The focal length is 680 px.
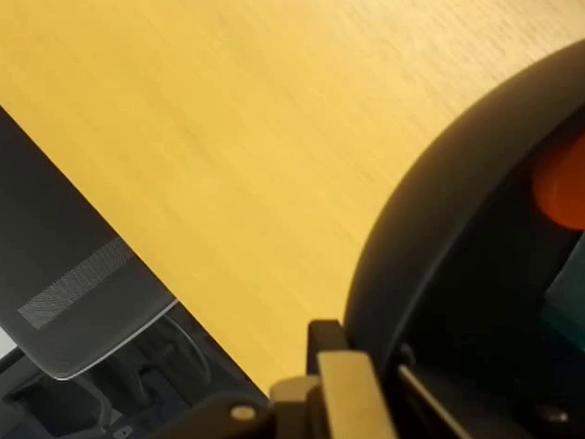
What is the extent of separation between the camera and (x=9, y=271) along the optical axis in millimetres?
1057

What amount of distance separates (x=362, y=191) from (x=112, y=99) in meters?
0.29

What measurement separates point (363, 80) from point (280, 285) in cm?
27.7

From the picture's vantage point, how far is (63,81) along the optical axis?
69.8cm

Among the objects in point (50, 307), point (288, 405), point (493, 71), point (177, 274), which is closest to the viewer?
point (288, 405)

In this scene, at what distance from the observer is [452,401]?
0.13 metres

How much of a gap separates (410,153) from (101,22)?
303mm

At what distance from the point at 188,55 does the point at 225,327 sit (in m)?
0.38

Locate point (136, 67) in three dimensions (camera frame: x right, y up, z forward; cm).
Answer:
(-13.5, 13.0, 58.8)

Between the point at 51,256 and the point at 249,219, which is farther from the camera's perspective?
the point at 51,256

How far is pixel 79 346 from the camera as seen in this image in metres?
1.07

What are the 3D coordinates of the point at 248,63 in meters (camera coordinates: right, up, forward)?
(-0.032, 0.108, 0.488)

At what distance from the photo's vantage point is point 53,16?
2.066 ft

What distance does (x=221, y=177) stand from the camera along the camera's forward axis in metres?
0.60

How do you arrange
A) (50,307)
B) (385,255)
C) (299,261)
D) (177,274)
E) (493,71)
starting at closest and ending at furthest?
(385,255) < (493,71) < (299,261) < (177,274) < (50,307)

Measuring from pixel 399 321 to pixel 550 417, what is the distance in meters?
0.03

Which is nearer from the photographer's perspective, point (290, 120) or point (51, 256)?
point (290, 120)

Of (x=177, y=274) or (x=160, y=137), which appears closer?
(x=160, y=137)

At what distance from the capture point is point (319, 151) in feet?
1.62

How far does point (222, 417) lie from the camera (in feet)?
0.37

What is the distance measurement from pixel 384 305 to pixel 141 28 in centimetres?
46.1

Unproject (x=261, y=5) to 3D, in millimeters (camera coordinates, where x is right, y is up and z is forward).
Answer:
(-21, 135, 446)

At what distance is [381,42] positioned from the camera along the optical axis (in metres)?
0.40
